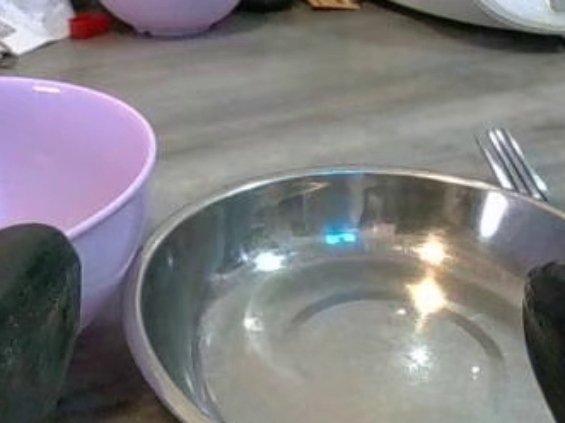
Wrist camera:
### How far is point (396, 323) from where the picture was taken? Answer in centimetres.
23.2

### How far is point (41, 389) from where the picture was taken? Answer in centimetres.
8.5

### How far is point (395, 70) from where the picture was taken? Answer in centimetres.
49.2

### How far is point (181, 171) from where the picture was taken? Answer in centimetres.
33.7

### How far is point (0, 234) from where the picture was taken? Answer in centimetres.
9.2

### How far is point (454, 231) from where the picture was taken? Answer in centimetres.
25.4

